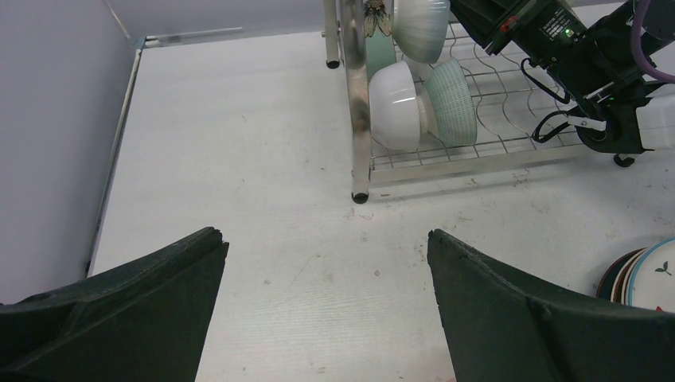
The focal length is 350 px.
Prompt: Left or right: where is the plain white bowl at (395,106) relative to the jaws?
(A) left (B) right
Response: B

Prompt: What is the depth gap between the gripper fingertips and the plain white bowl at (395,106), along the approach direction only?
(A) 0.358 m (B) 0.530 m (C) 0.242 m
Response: C

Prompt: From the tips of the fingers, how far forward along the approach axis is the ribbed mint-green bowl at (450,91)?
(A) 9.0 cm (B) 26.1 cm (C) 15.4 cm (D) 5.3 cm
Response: B

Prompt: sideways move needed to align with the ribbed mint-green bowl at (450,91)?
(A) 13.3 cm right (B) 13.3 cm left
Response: A

